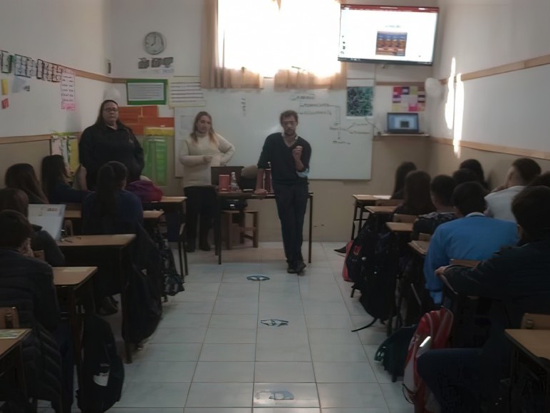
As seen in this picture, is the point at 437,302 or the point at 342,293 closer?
the point at 437,302

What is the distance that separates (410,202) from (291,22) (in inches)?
136

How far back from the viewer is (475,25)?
5385 mm

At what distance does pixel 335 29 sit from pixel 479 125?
2301 mm

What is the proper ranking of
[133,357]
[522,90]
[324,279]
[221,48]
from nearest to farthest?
1. [133,357]
2. [522,90]
3. [324,279]
4. [221,48]

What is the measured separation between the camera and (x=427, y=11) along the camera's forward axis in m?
6.32

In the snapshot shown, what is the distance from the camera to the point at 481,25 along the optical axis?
5.21 metres

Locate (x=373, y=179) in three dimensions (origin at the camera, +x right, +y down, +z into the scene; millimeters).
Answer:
(1214, -333, 6935)

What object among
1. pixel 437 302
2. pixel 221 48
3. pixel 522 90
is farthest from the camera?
pixel 221 48

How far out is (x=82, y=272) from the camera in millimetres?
2682

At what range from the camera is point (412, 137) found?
6.86 metres

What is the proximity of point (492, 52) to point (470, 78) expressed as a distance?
52 cm

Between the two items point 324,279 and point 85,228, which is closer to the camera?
point 85,228

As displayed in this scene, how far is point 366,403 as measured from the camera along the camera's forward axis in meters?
2.95

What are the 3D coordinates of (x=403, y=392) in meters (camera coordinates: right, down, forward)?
(0.67, 0.96, 2.92)

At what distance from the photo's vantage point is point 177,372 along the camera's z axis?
3.30 metres

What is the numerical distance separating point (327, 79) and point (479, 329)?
4.77 meters

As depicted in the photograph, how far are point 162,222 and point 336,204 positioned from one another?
2.95m

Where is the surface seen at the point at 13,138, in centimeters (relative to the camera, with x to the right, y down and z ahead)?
(-187, -49, 404)

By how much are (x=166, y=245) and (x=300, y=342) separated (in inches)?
51.7

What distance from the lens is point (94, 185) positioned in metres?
4.89

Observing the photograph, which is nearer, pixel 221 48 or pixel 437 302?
pixel 437 302

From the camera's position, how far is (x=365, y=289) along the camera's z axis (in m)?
4.07
